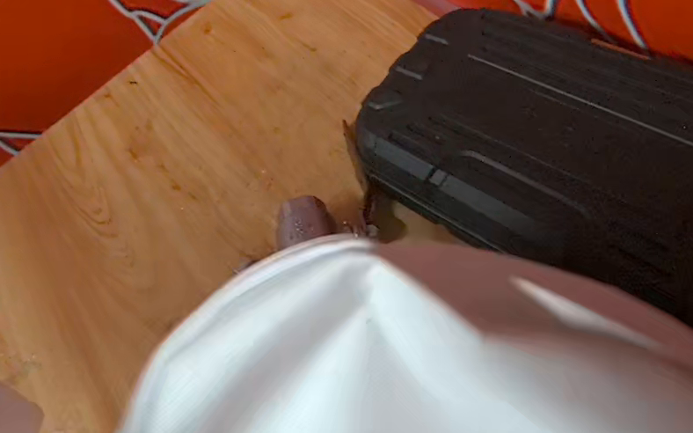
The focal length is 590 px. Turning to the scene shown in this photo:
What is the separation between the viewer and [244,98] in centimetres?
53.9

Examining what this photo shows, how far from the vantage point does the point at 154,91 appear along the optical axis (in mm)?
576

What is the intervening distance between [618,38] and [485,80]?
10.7 centimetres

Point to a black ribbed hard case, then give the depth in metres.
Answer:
(597, 163), 0.345 metres

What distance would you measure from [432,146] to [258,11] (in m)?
0.30

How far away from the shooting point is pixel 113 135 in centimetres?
56.1

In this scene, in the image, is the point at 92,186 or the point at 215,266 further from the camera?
the point at 92,186

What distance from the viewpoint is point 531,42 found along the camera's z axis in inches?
15.58

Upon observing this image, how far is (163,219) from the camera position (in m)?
0.49

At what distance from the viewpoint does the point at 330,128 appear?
496 millimetres

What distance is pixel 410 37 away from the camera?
0.52m

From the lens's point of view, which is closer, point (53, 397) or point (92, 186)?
point (53, 397)

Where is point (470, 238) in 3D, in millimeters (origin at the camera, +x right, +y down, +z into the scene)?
(76, 12, 389)

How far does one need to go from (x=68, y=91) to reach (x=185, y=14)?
158 mm

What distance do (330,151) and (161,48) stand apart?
0.25 metres

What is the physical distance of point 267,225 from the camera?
1.525ft

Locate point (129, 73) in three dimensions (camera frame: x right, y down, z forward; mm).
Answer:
(-231, -143, 598)
